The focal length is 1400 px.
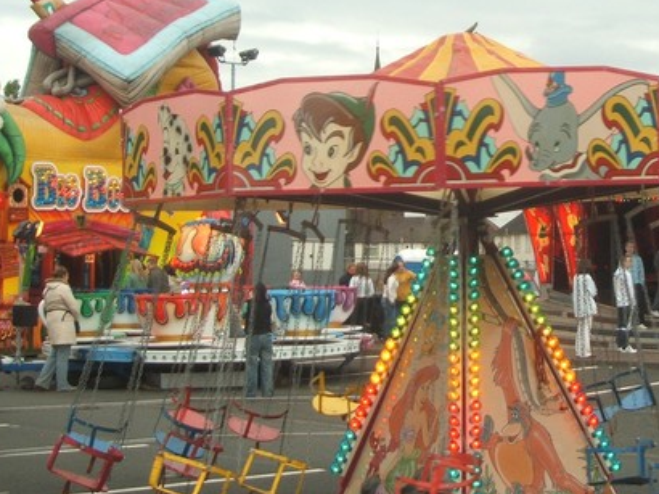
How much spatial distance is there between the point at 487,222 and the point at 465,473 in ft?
6.69

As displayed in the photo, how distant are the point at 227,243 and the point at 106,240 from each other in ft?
6.55

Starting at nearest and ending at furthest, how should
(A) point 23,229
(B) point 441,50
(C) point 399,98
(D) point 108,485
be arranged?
(C) point 399,98, (B) point 441,50, (D) point 108,485, (A) point 23,229

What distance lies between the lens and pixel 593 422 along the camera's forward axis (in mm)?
9499

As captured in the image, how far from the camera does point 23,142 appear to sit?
28055mm

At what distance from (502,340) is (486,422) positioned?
0.62 metres

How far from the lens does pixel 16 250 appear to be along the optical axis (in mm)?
26242

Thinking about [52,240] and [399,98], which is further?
[52,240]

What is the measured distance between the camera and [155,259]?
23.4 metres

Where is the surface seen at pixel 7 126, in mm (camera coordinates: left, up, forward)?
(6244, 2353, 27705)

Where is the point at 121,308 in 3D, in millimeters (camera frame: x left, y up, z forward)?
(3337, -978, 22884)

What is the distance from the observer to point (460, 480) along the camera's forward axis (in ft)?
29.1

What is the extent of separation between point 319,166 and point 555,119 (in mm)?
1470

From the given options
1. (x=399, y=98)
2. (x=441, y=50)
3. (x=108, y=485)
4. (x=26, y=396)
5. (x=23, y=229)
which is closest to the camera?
(x=399, y=98)

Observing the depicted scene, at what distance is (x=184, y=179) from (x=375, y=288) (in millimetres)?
17318

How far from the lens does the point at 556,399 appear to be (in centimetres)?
943

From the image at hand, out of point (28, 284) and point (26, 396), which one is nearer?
point (26, 396)

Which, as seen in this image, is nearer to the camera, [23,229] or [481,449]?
[481,449]

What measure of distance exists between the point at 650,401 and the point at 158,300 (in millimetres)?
12272

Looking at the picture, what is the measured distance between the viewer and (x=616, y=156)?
8086 millimetres

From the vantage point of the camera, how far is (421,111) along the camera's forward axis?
26.9 ft

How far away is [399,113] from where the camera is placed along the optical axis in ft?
27.0

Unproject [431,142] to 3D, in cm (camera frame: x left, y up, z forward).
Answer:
(-60, 62, 821)
